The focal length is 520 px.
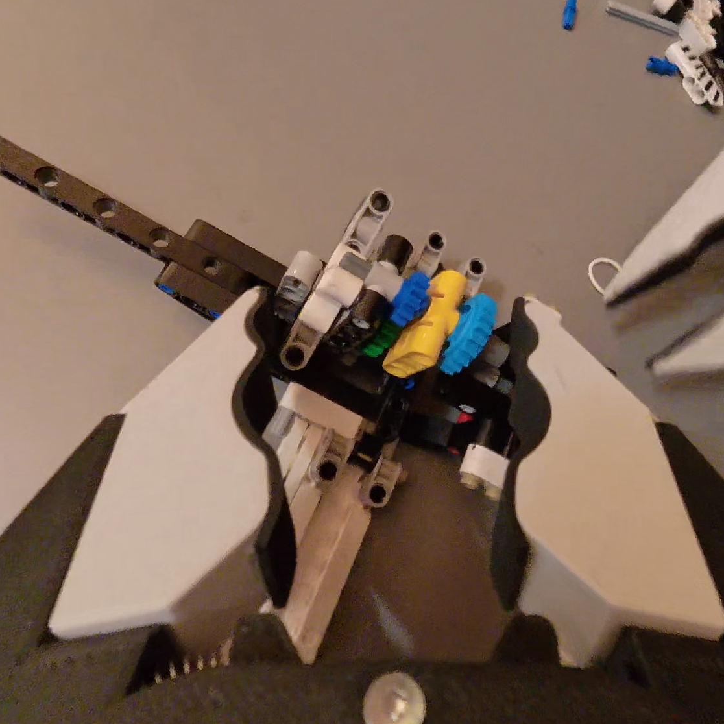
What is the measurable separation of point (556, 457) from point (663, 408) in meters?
0.14

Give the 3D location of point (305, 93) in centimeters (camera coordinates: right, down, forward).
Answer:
(-2.0, -10.5, 20.4)

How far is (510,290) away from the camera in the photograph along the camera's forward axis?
19.6 cm

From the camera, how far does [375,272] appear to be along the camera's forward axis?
0.409ft

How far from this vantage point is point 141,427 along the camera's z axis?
9.2 cm

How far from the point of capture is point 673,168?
226 millimetres

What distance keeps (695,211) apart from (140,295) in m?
0.17

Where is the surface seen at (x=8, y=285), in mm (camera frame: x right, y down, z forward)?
(-106, -24, 168)

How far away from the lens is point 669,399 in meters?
0.19

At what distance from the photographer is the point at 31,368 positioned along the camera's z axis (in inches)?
6.40

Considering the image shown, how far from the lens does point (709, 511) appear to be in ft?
0.23

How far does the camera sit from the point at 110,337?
0.17 meters

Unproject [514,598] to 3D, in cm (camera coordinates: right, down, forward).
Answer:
(2.4, 3.6, 7.8)

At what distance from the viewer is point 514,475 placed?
7.9 centimetres
